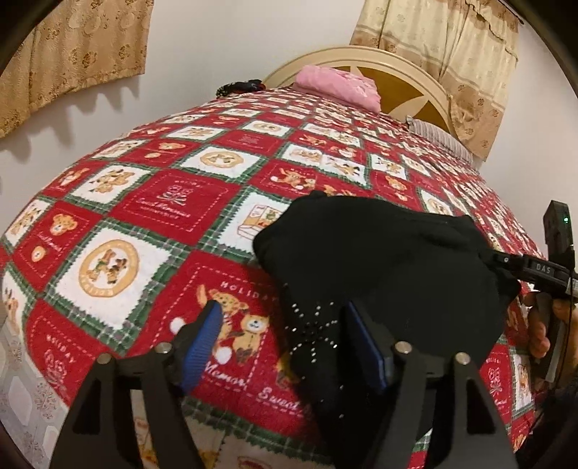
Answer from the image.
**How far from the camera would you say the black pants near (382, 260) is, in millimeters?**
The depth is 130 mm.

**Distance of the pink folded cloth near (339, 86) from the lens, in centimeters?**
Roughly 106.8 cm.

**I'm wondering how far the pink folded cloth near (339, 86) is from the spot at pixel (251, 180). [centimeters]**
Estimated: 129.9 cm.

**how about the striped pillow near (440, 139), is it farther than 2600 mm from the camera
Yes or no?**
no

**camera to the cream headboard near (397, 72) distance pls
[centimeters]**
The cream headboard near (397, 72) sits about 112.2 cm away.

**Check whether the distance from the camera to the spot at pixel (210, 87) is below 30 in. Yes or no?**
no

